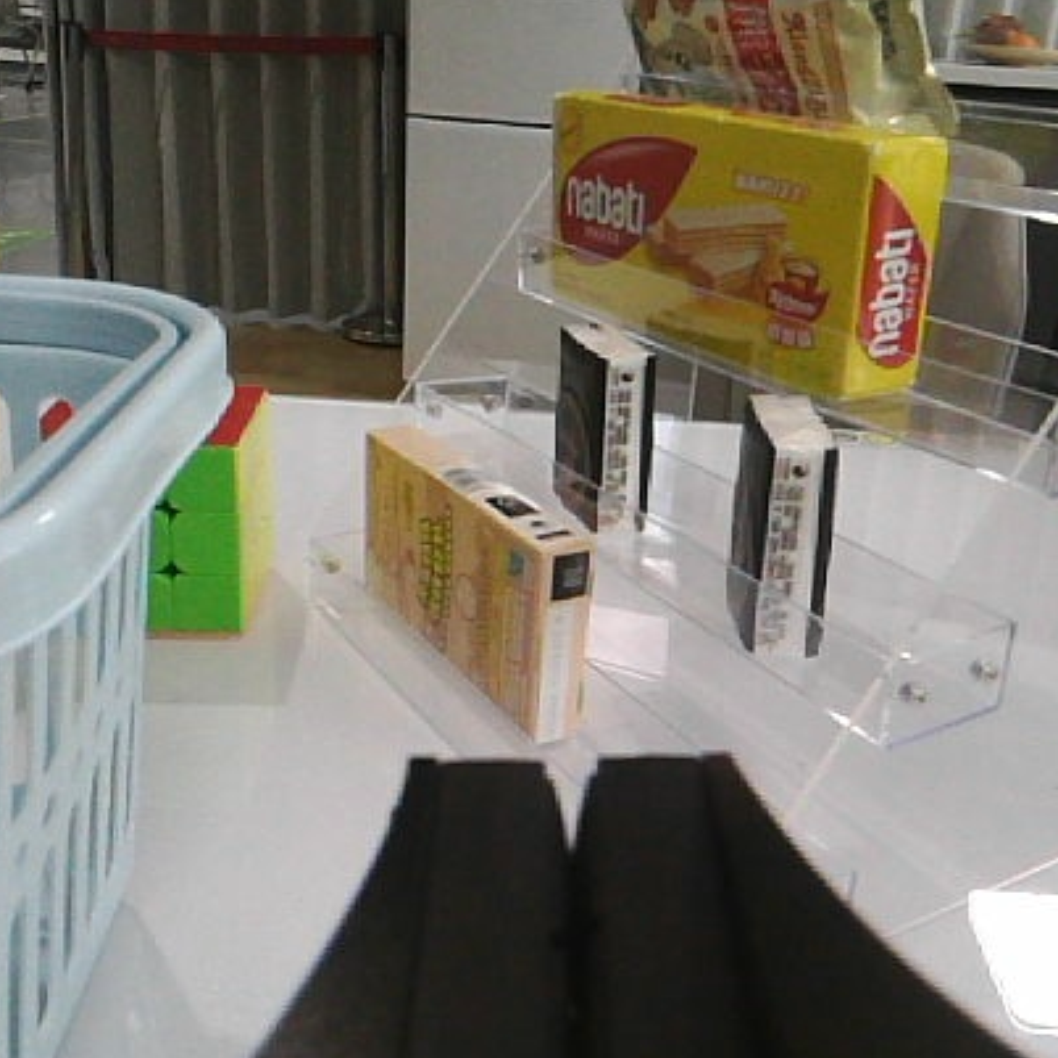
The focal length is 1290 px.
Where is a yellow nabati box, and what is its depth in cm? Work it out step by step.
Location: (751, 238)
Opposite edges: (721, 362), (755, 111)
Apparent size = √((755 − 721)² + (362 − 111)²) = 253 px
True size ≈ 9.4 cm
Distance = focal length × true size ÷ apparent size = 1290 × 9.4 ÷ 253 = 47.9 cm
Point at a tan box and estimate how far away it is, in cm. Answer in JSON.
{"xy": [488, 572], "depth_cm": 50.6}
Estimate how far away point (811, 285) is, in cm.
46.2
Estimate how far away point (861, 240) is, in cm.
43.9
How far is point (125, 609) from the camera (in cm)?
34.2
